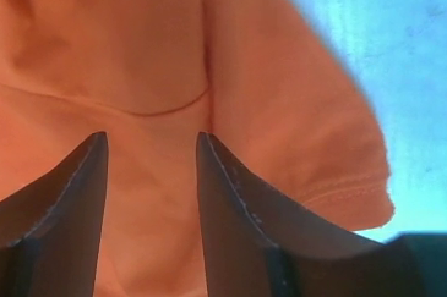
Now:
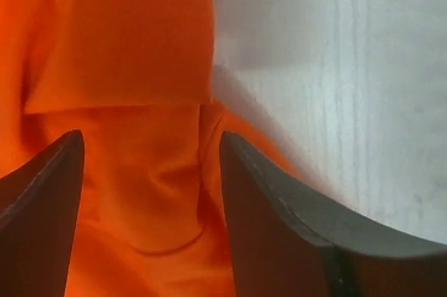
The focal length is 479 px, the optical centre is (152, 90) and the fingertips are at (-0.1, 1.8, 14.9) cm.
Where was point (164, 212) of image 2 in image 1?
[163, 64]
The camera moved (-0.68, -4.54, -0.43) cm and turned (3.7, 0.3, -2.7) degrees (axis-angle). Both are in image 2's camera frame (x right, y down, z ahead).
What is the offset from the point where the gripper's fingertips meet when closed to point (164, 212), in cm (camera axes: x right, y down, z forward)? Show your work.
In image 1: (163, 64)
Lens distortion: small
Corrected for the turn = (163, 64) rotated by (-3.7, -0.3, 2.7) degrees = (161, 95)
Disparity in y = 95 - 212 = -117 px
Pixels from centre = 95 - 90 = 5 px
Depth = (focal length * move down - pixels from centre * move ahead) / disparity = (479 * (-4.54) - 5 * (-0.43)) / (-117) = (-2174.66 - (-2.15)) / (-117) = -2172.51 / (-117) = 18.6 cm
Right of the camera = (x - centre x) * depth / focal length = (164 - 152) * 18.6 / 479 = 0.5 cm
Down from the camera = (y - centre y) * depth / focal length = (212 - 90) * 18.6 / 479 = 4.7 cm
From the fingertips = (right, down, depth) - fingertips = (0.5, 4.7, 18.6) - (-0.1, 1.8, 14.9) = (0.6, 2.9, 3.7) cm
Is that point where the fingertips would close? no
